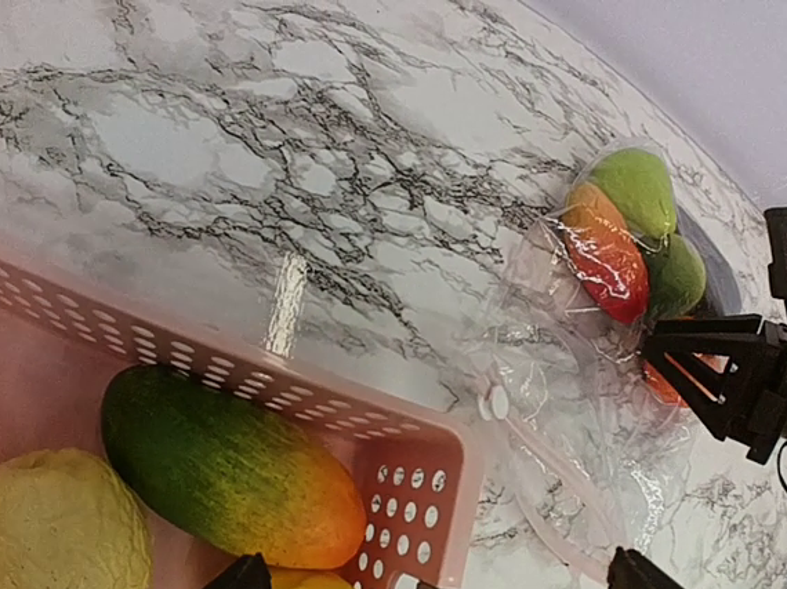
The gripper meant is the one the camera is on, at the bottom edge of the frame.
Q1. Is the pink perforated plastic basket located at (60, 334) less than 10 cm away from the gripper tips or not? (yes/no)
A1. No.

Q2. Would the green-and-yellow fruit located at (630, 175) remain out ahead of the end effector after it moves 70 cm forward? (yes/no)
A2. No.

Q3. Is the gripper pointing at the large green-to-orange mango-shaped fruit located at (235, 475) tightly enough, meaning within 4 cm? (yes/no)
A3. No.

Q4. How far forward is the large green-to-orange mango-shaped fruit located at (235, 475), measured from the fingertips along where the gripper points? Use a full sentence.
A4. The approach-axis offset between the TCP and the large green-to-orange mango-shaped fruit located at (235, 475) is 54 mm.

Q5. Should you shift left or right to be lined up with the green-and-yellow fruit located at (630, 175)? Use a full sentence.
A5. Aligning the TCP with the green-and-yellow fruit located at (630, 175) requires a shift to the right.

